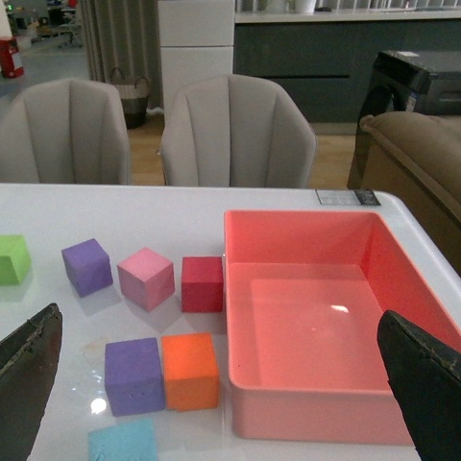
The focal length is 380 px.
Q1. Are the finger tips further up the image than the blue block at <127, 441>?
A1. Yes.

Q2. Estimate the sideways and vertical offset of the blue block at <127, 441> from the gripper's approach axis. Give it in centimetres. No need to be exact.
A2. Left 7 cm, down 27 cm.

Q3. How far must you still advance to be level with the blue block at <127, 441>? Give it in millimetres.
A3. 133 mm.

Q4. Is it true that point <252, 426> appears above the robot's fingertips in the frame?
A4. No.

